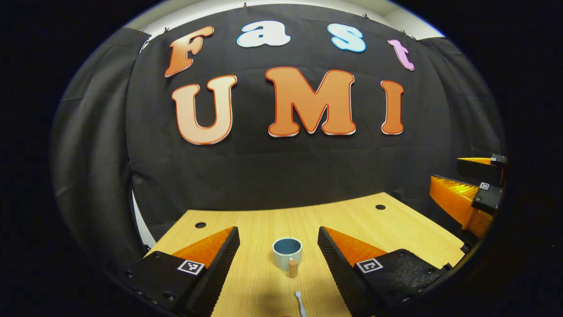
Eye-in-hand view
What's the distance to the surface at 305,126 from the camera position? 0.660m
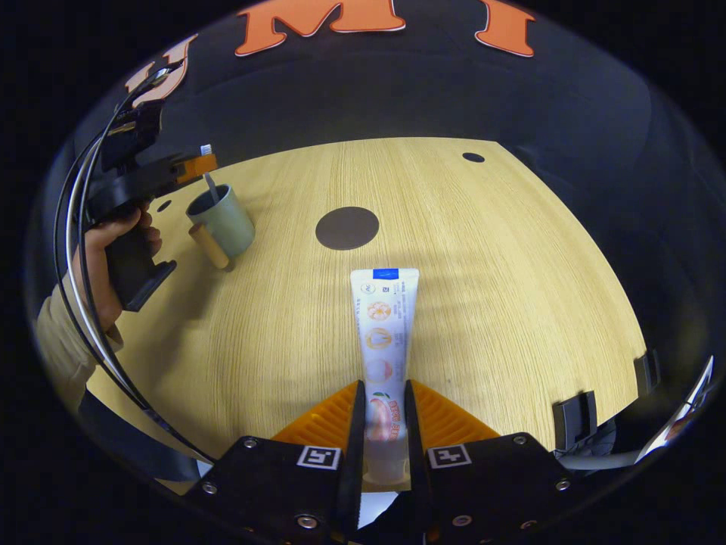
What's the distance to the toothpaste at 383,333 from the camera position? 0.121m
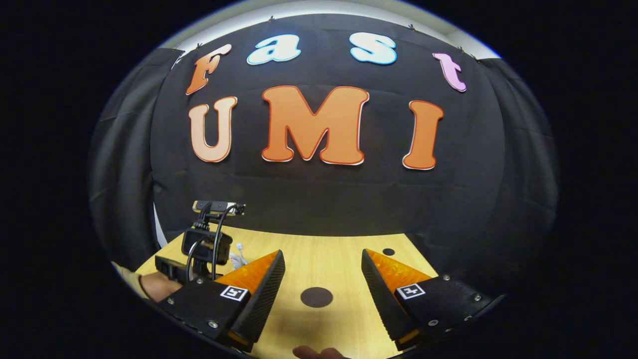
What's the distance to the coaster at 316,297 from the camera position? 0.353m
